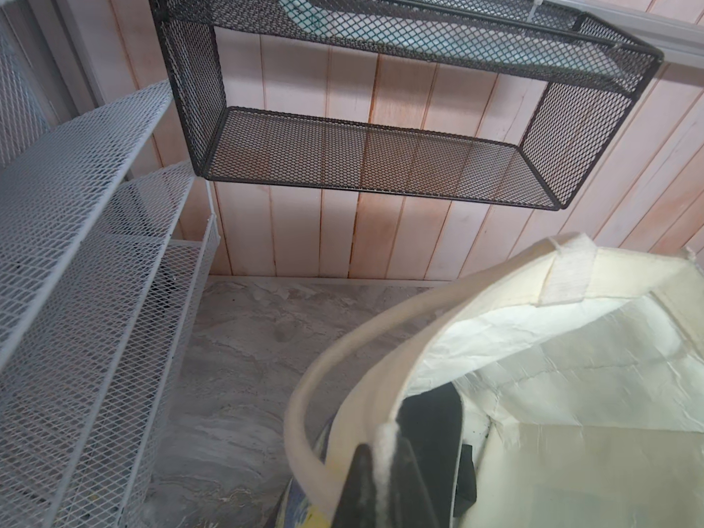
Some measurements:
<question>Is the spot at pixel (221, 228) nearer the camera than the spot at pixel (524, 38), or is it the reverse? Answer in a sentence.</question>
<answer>Of the spot at pixel (524, 38) and the spot at pixel (221, 228), the one nearer the lens is the spot at pixel (524, 38).</answer>
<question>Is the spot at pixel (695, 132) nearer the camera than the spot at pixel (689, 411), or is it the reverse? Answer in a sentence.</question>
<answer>Of the spot at pixel (689, 411) and the spot at pixel (695, 132), the one nearer the lens is the spot at pixel (689, 411).</answer>
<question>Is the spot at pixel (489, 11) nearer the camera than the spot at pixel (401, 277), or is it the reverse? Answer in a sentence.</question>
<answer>Of the spot at pixel (401, 277) and the spot at pixel (489, 11), the one nearer the lens is the spot at pixel (489, 11).</answer>
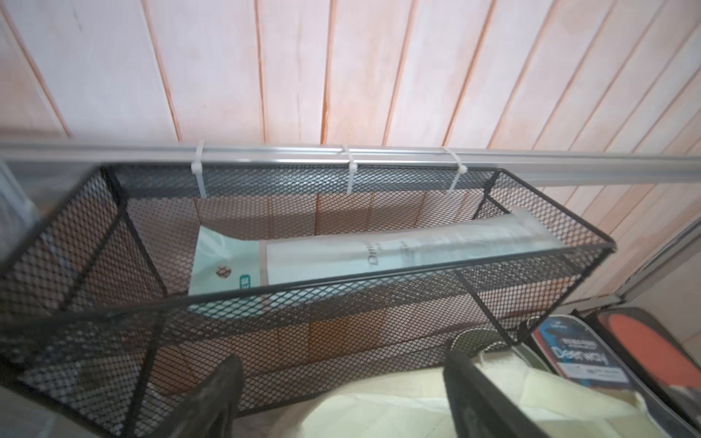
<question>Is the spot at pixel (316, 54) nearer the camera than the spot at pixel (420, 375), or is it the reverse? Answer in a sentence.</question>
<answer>Of the spot at pixel (420, 375) and the spot at pixel (316, 54), the one nearer the lens is the spot at pixel (420, 375).</answer>
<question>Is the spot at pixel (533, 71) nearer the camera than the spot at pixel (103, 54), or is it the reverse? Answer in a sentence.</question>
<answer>Of the spot at pixel (103, 54) and the spot at pixel (533, 71), the one nearer the lens is the spot at pixel (103, 54).</answer>
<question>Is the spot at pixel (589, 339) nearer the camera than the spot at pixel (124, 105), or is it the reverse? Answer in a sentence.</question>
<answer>Of the spot at pixel (124, 105) and the spot at pixel (589, 339), the one nearer the lens is the spot at pixel (124, 105).</answer>
